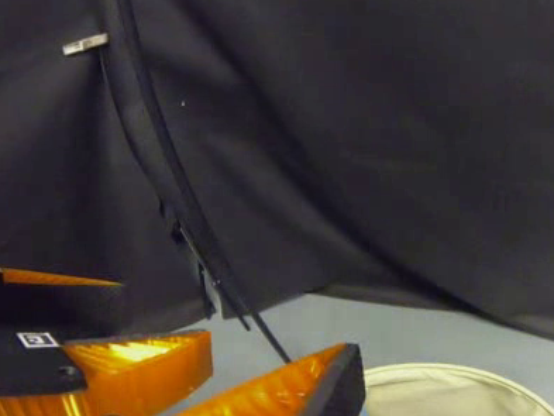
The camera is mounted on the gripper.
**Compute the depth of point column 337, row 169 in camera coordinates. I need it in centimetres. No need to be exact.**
I'd say 85 centimetres.

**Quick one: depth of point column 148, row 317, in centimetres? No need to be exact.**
Its depth is about 140 centimetres.

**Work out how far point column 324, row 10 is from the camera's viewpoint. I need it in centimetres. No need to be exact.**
About 65 centimetres.

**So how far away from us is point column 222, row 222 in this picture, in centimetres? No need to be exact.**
Around 119 centimetres.

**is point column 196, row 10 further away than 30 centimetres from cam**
Yes.

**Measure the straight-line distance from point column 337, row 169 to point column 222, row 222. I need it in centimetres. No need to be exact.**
Around 45 centimetres.

